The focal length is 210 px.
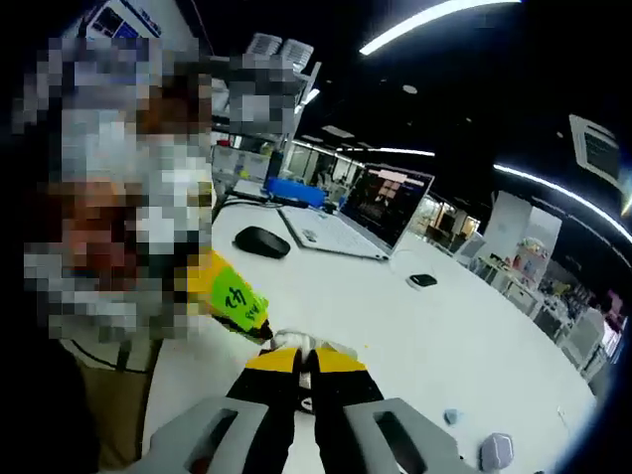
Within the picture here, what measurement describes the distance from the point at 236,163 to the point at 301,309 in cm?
189.2

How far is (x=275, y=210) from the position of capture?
2.283 ft

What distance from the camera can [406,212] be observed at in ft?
1.705

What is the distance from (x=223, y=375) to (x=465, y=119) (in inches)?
147.12

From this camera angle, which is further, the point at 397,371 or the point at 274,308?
the point at 274,308

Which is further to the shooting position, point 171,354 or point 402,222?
point 402,222

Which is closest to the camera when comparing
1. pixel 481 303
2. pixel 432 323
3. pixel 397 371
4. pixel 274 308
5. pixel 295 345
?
pixel 295 345

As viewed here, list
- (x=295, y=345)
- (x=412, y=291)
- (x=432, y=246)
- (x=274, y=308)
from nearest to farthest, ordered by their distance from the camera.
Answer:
(x=295, y=345) < (x=274, y=308) < (x=412, y=291) < (x=432, y=246)

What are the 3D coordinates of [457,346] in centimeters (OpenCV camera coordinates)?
(23.1, 17.1, 24.6)

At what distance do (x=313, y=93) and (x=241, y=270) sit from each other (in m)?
4.340

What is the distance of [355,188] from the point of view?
30.69 inches

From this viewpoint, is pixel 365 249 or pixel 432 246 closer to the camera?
pixel 365 249

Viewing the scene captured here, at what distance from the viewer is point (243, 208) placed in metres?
0.599

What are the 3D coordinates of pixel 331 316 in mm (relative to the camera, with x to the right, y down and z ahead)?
(20, 100, 250)

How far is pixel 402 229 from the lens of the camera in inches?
20.20

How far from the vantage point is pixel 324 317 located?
0.244 meters

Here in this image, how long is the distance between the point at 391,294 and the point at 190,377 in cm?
34.2

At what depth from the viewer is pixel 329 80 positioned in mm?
2947

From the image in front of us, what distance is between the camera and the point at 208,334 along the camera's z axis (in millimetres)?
160

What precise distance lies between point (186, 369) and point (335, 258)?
361mm

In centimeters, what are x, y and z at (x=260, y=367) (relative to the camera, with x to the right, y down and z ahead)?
(-2.4, 5.6, 7.6)

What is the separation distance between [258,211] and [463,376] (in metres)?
0.631

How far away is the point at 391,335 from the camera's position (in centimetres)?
24.3
